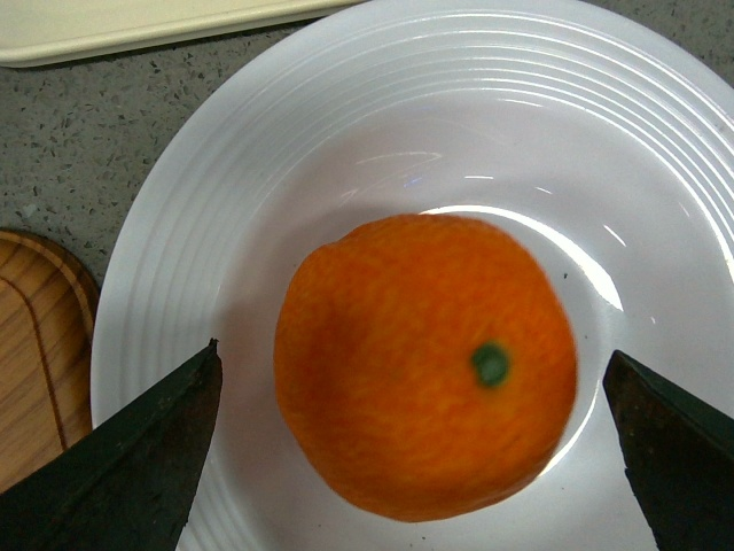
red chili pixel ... not visible
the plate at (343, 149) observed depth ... 13.3 cm
